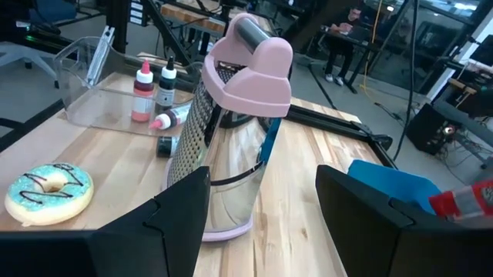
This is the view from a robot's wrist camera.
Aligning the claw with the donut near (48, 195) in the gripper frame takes 23.1 cm left and 10.4 cm down.
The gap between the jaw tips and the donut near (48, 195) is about 29.0 cm.
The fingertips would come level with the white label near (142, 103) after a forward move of 31.4 cm.
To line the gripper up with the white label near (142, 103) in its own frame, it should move 18.3 cm left and 3.9 cm down.
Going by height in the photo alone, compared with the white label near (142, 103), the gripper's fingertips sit lower.
